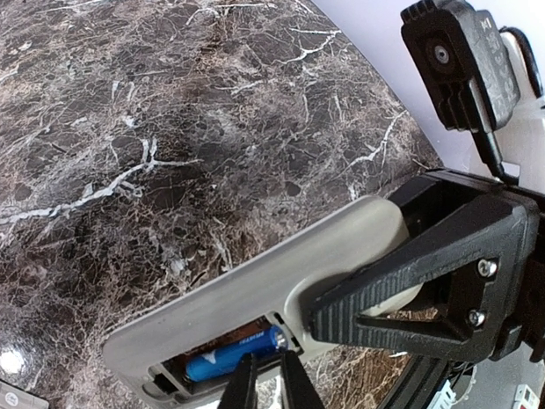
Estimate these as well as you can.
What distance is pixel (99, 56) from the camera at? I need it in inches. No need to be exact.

10 inches.

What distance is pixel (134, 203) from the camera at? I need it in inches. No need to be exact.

9 inches.

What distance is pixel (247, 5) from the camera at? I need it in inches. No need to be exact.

15 inches.

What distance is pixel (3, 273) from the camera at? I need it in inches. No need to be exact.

6 inches.

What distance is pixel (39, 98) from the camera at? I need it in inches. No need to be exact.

8 inches.

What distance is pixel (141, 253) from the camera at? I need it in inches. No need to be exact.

9 inches.

